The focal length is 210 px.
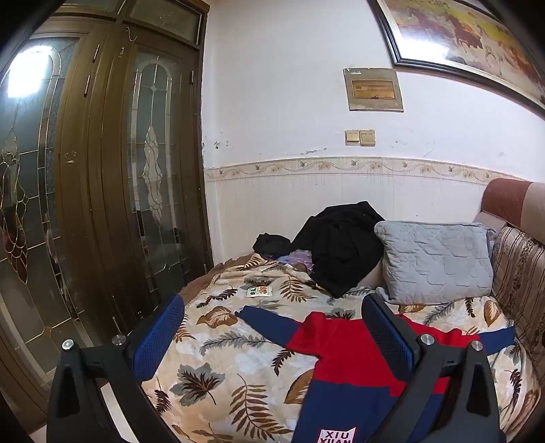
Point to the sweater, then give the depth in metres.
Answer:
(343, 347), 0.507 metres

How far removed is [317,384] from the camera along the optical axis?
39.5 centimetres

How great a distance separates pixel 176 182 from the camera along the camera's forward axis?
46.77 inches

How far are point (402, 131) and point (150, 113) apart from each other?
1.430m

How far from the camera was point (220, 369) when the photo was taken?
44.9 cm

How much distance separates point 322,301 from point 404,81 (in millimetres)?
1278

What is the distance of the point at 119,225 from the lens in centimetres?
84.0

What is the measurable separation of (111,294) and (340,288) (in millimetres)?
1084

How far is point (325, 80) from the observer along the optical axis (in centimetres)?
97.1

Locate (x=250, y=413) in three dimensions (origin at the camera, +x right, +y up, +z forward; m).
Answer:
(-0.045, -0.392, 0.330)

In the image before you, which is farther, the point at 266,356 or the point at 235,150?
the point at 235,150

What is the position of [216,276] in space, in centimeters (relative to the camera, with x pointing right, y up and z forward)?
(-24.9, -19.3, 91.3)

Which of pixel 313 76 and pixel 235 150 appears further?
pixel 235 150

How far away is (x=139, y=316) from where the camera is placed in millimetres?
941

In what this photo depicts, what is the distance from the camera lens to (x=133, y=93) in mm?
763

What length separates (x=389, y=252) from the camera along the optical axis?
2.460ft

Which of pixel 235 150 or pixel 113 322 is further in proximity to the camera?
pixel 235 150

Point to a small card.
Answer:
(261, 290)

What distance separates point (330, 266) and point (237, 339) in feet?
1.638
